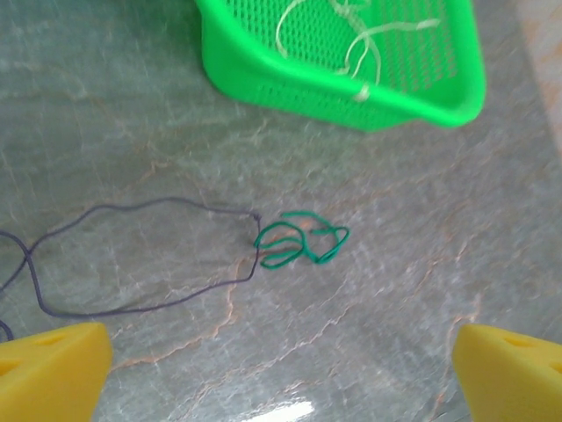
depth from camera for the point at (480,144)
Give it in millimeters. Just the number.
465
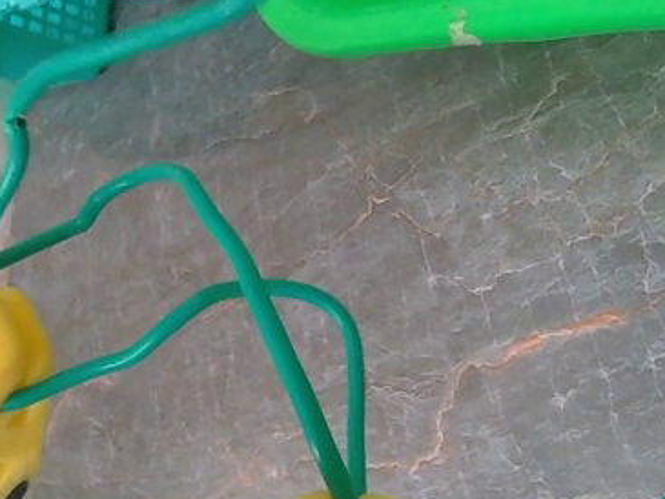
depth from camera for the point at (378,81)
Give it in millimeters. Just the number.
351
